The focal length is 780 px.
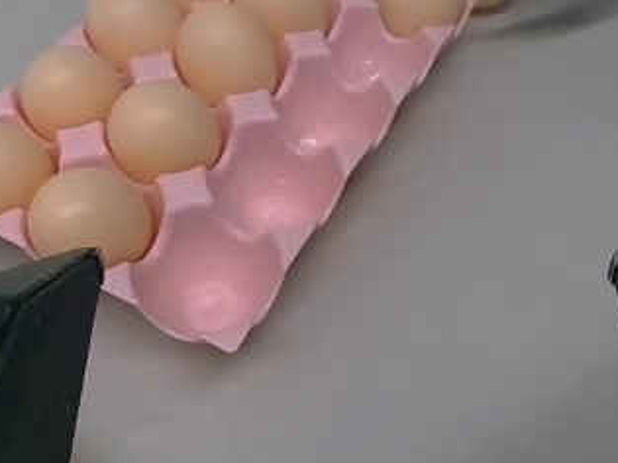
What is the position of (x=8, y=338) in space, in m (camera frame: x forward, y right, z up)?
(0.071, -0.028, -0.010)

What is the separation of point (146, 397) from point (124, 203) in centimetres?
6.3

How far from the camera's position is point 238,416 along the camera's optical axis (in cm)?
24.3

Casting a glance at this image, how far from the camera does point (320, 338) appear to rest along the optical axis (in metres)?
0.264

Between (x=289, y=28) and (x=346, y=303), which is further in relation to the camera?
(x=289, y=28)

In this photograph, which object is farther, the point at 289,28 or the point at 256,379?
the point at 289,28

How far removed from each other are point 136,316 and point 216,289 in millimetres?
29

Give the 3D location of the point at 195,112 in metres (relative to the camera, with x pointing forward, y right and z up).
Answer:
(0.273, -0.040, 0.042)

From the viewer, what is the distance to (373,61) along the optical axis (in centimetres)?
33.9

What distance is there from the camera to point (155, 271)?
0.257m

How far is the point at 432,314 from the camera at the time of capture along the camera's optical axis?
0.896 ft

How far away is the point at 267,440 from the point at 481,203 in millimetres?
133

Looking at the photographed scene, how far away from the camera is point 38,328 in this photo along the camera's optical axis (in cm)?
7.7

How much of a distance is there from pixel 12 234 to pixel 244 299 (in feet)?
0.258

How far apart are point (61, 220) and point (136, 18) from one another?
0.105 meters

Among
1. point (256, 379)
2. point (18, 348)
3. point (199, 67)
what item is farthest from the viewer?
point (199, 67)

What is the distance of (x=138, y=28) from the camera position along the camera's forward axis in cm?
30.5

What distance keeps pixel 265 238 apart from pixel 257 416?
0.193 ft

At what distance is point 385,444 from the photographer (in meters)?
0.239

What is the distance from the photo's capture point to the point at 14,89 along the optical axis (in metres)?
0.293

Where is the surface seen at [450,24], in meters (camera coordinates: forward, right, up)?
(0.342, 0.062, 0.091)

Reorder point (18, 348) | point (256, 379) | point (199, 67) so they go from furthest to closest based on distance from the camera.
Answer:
point (199, 67) → point (256, 379) → point (18, 348)

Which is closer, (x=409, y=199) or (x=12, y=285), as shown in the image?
(x=12, y=285)
